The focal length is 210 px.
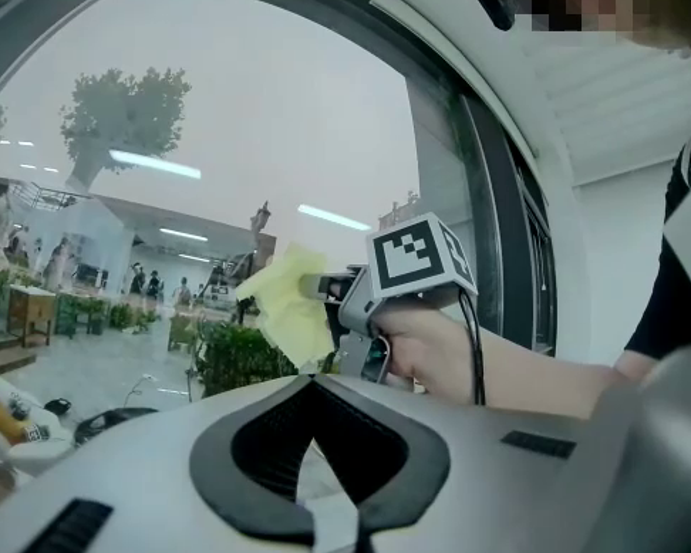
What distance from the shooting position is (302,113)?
593 mm

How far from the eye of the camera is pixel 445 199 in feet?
3.04

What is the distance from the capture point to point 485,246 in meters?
0.86

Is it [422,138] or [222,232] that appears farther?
[422,138]

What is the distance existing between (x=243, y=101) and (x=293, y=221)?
1.380ft

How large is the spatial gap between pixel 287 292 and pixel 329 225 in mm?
410

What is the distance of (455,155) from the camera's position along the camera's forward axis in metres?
1.01

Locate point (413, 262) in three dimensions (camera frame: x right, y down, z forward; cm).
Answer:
(5.0, -1.0, 15.9)

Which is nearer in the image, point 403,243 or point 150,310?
point 403,243

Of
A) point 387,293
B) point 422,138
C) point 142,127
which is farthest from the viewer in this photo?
point 422,138

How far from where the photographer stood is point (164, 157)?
0.38 m

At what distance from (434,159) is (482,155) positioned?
25.9 cm

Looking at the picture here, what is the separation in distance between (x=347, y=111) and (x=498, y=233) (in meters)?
0.77

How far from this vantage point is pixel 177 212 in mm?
413

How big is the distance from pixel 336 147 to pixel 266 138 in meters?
0.24

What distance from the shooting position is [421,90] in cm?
97.5

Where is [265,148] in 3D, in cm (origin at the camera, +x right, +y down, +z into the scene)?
(-22.0, -37.1, 52.8)

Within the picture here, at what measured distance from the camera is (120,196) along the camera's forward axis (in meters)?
0.33

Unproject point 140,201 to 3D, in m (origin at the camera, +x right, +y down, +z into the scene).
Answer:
(-0.500, -0.190, 0.364)

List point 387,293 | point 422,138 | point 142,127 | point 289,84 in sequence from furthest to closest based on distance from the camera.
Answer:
point 422,138 → point 289,84 → point 142,127 → point 387,293

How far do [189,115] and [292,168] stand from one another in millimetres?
345

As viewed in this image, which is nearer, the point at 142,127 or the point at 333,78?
the point at 142,127

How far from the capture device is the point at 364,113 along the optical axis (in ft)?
2.42
